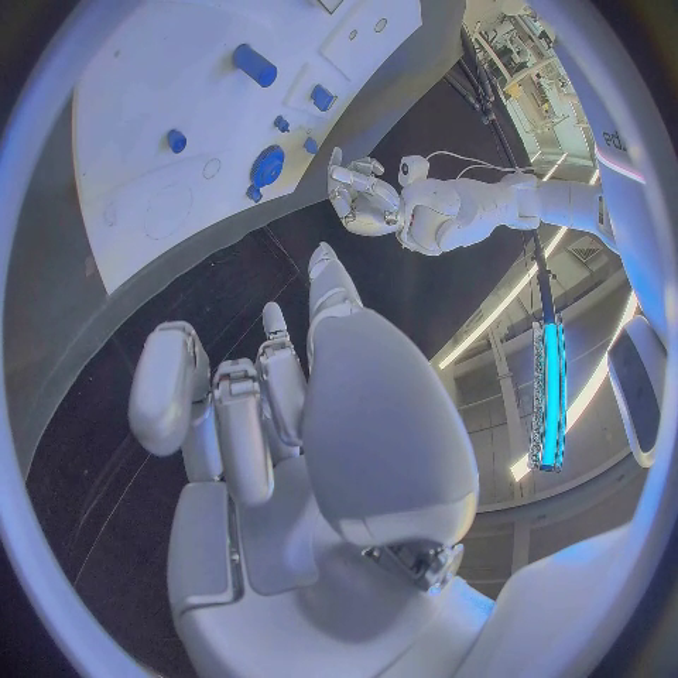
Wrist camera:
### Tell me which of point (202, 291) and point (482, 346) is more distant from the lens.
Point (482, 346).

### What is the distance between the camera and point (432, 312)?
109.3 cm.

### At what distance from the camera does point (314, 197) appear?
55.2 cm.

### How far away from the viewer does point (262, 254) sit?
93.5 cm.

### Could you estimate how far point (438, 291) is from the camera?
104.5 cm.

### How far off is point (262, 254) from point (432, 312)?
104.2 cm.

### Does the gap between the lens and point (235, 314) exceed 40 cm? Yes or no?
Yes.

